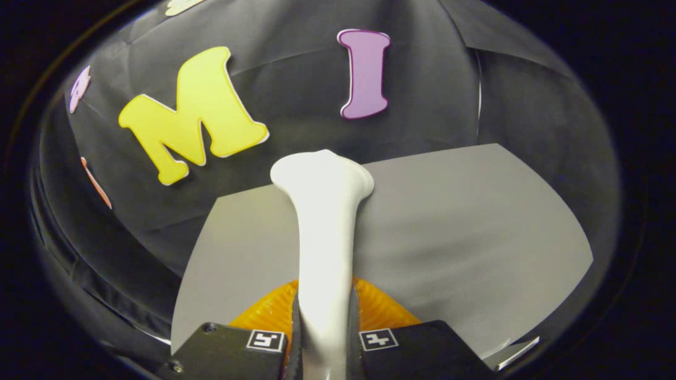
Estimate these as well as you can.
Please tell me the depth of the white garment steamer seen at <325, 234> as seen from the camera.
12.6 centimetres
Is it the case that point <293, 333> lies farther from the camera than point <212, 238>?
No
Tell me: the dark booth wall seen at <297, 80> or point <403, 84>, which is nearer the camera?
The dark booth wall seen at <297, 80>
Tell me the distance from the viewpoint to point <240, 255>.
18.4 centimetres
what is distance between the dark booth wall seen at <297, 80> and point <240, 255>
43.7 centimetres
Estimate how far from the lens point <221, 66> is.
29.8 centimetres
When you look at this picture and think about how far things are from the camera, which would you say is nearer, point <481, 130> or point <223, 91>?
Point <223, 91>
